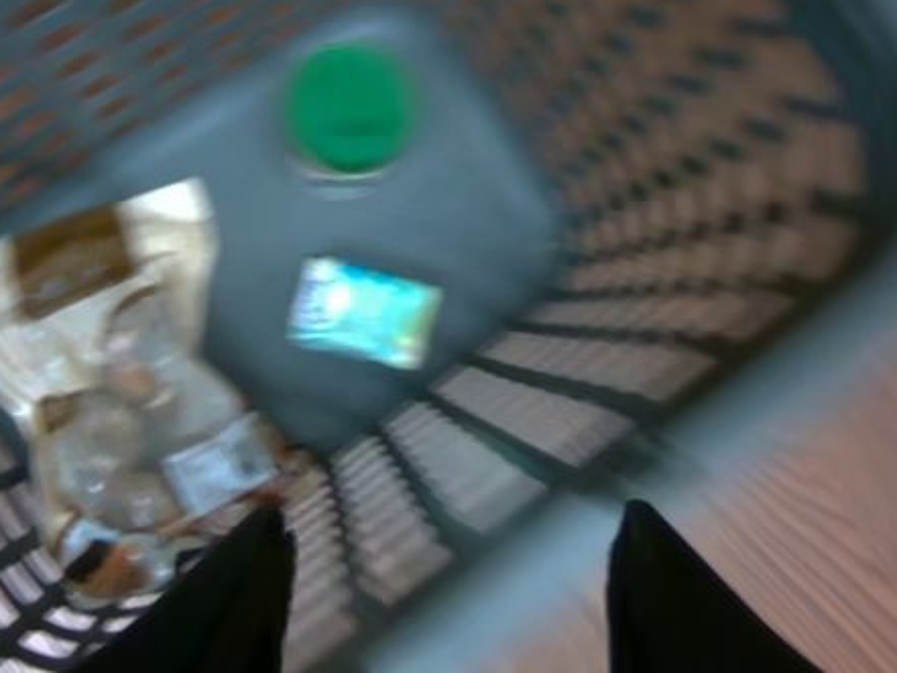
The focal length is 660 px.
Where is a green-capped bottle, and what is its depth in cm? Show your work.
Position in the image: (350, 108)
Edges: (283, 108), (417, 108)
Apparent span = 417 − 283 = 134 px
Physical span ≈ 7.1 cm
Distance from the camera = focal length × physical span ÷ apparent span = 660 × 7.1 ÷ 134 = 35.0 cm
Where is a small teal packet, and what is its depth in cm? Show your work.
Position in the image: (365, 312)
Edges: (352, 357), (375, 270)
Apparent span = √((375 − 352)² + (357 − 270)²) = 90 px
Physical span ≈ 5.3 cm
Distance from the camera = focal length × physical span ÷ apparent span = 660 × 5.3 ÷ 90 = 38.9 cm
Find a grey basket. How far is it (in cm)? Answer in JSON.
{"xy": [721, 165], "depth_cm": 29.1}
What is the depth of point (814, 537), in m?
0.479
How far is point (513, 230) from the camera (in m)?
0.438
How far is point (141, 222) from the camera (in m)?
0.397
